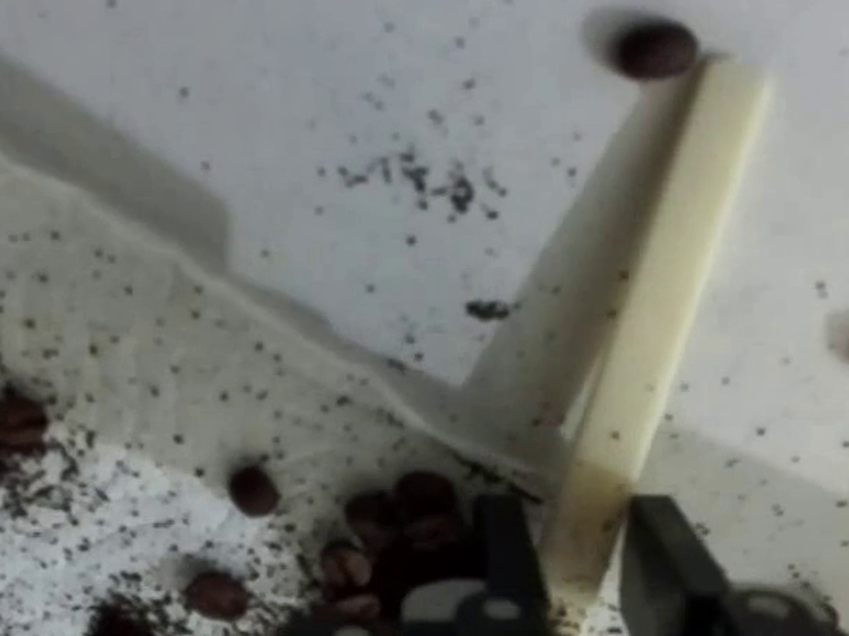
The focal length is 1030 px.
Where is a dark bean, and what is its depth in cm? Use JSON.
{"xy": [659, 47], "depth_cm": 14.6}
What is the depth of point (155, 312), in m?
0.161
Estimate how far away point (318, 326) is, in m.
0.163
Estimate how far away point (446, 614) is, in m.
0.156
